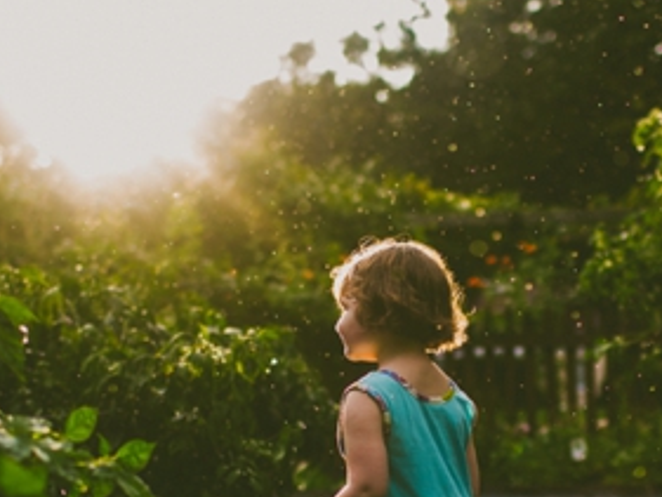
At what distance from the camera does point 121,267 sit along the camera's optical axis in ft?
21.6

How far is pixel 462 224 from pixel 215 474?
9466 mm

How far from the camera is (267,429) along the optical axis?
18.3 feet

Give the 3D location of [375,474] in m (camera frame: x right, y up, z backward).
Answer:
(0.11, -0.53, -2.88)

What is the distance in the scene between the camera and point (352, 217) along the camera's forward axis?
11.9 meters

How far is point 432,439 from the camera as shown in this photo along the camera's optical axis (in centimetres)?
309

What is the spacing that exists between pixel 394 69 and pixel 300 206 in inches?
644

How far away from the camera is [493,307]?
11667 mm

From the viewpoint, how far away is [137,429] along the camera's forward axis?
480cm

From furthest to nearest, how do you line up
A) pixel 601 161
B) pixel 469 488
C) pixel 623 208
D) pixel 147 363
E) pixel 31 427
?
pixel 601 161 → pixel 623 208 → pixel 147 363 → pixel 469 488 → pixel 31 427

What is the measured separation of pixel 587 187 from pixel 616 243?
1833 centimetres

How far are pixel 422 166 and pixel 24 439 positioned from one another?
82.0 feet

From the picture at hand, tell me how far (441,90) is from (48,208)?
53.8 feet

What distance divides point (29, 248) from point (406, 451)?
7.84 m

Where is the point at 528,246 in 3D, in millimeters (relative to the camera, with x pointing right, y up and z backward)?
(2083, 21, -13021)

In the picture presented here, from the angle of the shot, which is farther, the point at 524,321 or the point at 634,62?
the point at 634,62

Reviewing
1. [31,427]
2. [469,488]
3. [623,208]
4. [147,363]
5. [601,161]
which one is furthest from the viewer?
[601,161]

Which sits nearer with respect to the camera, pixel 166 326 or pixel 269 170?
pixel 166 326

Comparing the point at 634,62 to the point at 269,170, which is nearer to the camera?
the point at 269,170

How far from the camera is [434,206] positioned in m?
14.9

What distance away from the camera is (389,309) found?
316 cm

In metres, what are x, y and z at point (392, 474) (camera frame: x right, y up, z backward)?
(0.15, -0.56, -3.04)

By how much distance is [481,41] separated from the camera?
26275 millimetres
